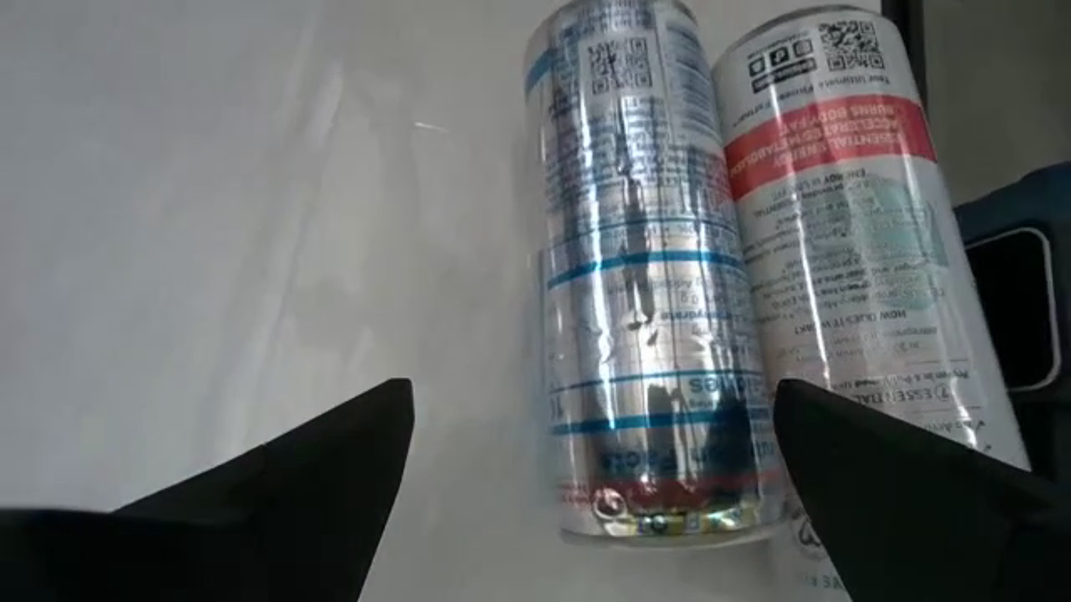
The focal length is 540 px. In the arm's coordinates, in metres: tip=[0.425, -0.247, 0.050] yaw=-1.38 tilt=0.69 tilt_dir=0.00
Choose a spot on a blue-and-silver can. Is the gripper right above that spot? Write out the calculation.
Blue-and-silver can: at (645, 285)
Spot straight below the gripper: (578, 409)
Offset right in the image ~ 0.013 m
Offset up in the image ~ 0.026 m
Image right, in the arm's axes = (cos(yaw), sin(yaw)) = (cos(-1.38), sin(-1.38)) = (0.190, -0.982)
Image up, in the arm's axes = (-sin(yaw), cos(yaw)) = (0.982, 0.190)
Move = offset right * image right + offset up * image up = 0.013 * (0.190, -0.982) + 0.026 * (0.982, 0.190) = (0.028, -0.008) m
Target = tip + move = (0.425, -0.247) + (0.028, -0.008) = (0.453, -0.255) m
Length of the move = sqrt(0.028**2 + (-0.008)**2) = 0.029 m
Lined up (within 0.02 m)? 0.029 >= 0.02, so no
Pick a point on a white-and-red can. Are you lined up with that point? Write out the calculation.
White-and-red can: at (845, 251)
Spot straight below the gripper: (578, 409)
Offset right in the image ~ 0.061 m
Offset up in the image ~ 0.035 m
Image right, in the arm's axes = (cos(yaw), sin(yaw)) = (cos(-1.38), sin(-1.38)) = (0.190, -0.982)
Image up, in the arm's axes = (-sin(yaw), cos(yaw)) = (0.982, 0.190)
Move = offset right * image right + offset up * image up = 0.061 * (0.190, -0.982) + 0.035 * (0.982, 0.190) = (0.046, -0.053) m
Target = tip + move = (0.425, -0.247) + (0.046, -0.053) = (0.471, -0.300) m
Length of the move = sqrt(0.046**2 + (-0.053)**2) = 0.070 m
Lined up (within 0.02 m)? 0.070 >= 0.02, so no
